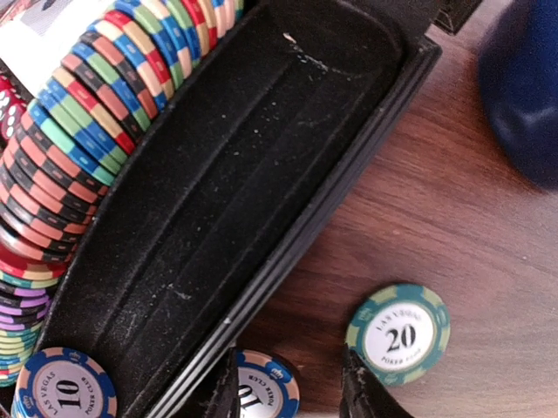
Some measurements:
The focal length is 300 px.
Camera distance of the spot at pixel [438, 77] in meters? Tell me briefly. 0.096 metres or so.
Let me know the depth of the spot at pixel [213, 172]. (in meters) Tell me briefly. It's 0.085 metres away.
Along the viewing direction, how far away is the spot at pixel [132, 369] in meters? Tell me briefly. It's about 0.086 metres away.
